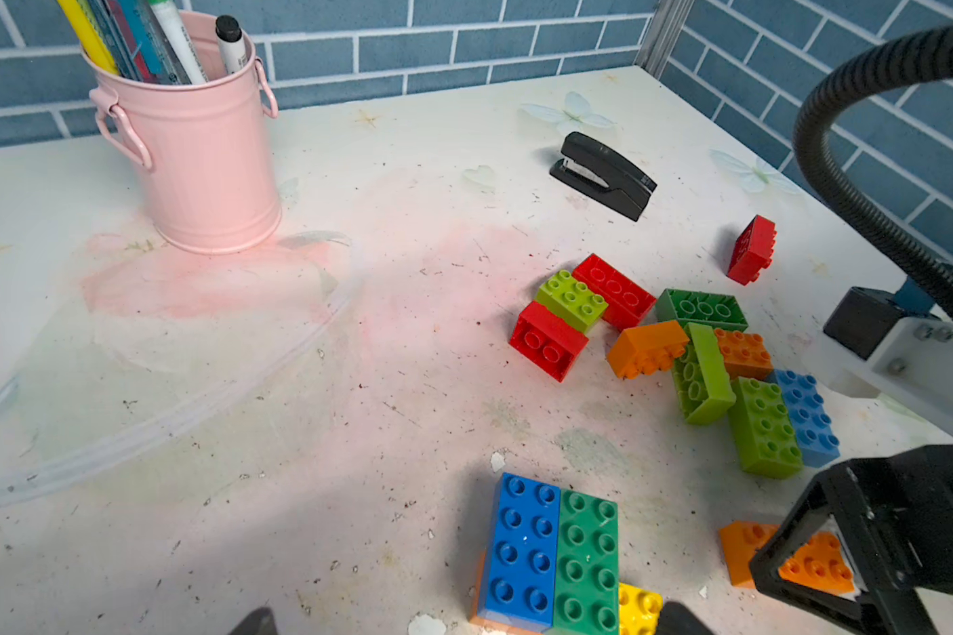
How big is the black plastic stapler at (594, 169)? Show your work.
Physical size ≈ 9.7 cm
Edges: (561, 151), (648, 199)
Size in pixels = √((648 - 561)² + (199 - 151)²) = 99 px
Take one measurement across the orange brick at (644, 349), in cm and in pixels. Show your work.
Physical size ≈ 5.8 cm
Edges: (607, 358), (688, 340)
Size in pixels = √((688 - 607)² + (358 - 340)²) = 83 px
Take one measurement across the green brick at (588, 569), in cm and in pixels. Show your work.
Physical size ≈ 3.1 cm
Edges: (556, 566), (618, 573)
Size in pixels = √((618 - 556)² + (573 - 566)²) = 62 px
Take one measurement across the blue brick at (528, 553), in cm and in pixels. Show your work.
Physical size ≈ 3.3 cm
Edges: (487, 546), (555, 558)
Size in pixels = √((555 - 487)² + (558 - 546)²) = 69 px
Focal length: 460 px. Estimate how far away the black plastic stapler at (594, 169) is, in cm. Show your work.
Distance from the camera = focal length · physical size / size in pixels = 460 · 9.7 / 99 = 45.1 cm
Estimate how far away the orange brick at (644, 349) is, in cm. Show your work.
Distance from the camera = focal length · physical size / size in pixels = 460 · 5.8 / 83 = 32.1 cm
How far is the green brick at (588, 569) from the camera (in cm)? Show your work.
Distance from the camera = focal length · physical size / size in pixels = 460 · 3.1 / 62 = 23.0 cm
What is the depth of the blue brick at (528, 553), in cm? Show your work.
Distance from the camera = focal length · physical size / size in pixels = 460 · 3.3 / 69 = 22.0 cm
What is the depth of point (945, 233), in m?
0.510
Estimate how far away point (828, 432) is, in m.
0.322
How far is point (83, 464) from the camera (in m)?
0.248
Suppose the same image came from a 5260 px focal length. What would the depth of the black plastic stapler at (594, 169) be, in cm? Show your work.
Distance from the camera = focal length · physical size / size in pixels = 5260 · 9.7 / 99 = 515.4 cm
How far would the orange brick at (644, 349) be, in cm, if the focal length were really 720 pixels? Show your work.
Distance from the camera = focal length · physical size / size in pixels = 720 · 5.8 / 83 = 50.3 cm
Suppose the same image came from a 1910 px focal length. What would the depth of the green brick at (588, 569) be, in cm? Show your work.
Distance from the camera = focal length · physical size / size in pixels = 1910 · 3.1 / 62 = 95.5 cm
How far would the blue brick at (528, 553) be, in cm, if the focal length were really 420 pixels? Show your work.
Distance from the camera = focal length · physical size / size in pixels = 420 · 3.3 / 69 = 20.1 cm
